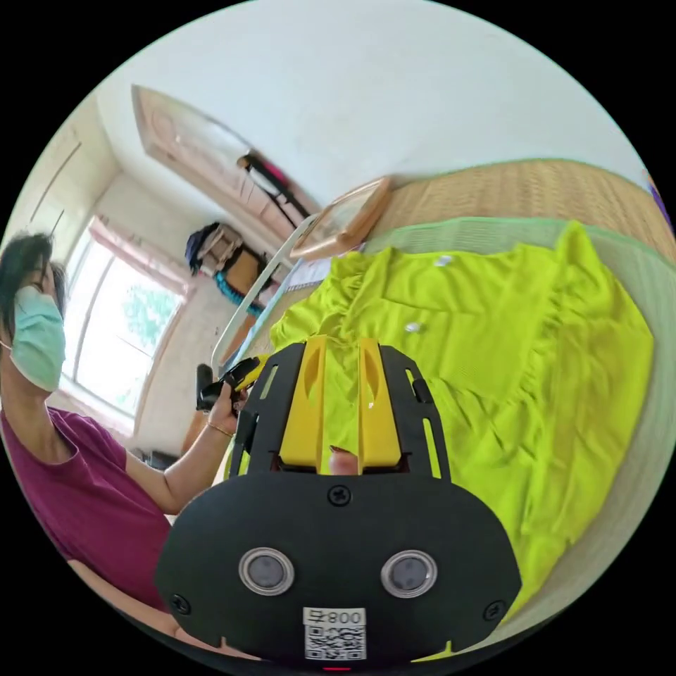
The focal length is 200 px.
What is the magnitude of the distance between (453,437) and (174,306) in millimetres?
3649

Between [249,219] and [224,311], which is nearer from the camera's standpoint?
[249,219]

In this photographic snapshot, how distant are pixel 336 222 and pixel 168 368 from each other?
11.487 feet

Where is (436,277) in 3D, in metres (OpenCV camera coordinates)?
(0.173, -0.121, 0.319)

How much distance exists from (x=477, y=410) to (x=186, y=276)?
3416 millimetres

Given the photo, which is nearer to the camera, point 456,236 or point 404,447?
point 404,447

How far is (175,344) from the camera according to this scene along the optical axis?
254.1 centimetres

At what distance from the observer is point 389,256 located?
42.5 cm

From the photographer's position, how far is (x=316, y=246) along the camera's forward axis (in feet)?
2.053

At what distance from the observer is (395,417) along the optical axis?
0.073 metres

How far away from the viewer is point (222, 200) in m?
1.461

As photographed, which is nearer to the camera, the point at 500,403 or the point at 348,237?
the point at 500,403

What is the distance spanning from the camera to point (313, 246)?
25.17 inches

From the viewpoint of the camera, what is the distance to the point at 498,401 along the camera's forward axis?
0.586ft

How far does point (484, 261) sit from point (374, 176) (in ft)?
2.184

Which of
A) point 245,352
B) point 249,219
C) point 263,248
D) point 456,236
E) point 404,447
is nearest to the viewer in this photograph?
point 404,447

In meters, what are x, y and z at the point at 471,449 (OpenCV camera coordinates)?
(0.149, 0.119, 0.177)

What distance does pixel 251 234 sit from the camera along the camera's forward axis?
6.021 feet

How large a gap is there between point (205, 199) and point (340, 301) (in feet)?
7.320

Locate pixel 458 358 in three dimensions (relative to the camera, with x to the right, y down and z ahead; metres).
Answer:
(0.157, 0.019, 0.236)

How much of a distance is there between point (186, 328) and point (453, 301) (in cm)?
350.3

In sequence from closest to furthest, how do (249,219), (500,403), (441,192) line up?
1. (500,403)
2. (441,192)
3. (249,219)

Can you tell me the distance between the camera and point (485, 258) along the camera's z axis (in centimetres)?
26.1
